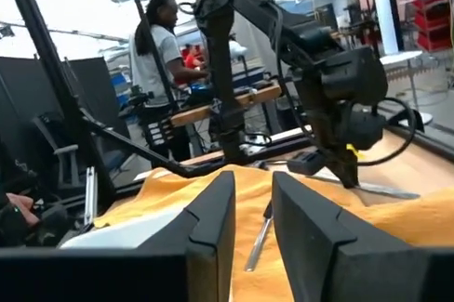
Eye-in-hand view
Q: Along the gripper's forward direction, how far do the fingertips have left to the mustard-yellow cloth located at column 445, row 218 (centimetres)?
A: 16.8 cm.
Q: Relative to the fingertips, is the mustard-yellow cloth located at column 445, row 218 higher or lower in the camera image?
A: Lower.
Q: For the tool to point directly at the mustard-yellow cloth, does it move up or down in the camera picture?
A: Down.
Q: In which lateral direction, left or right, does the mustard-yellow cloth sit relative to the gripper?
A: Right.
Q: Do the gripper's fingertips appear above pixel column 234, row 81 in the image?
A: No.
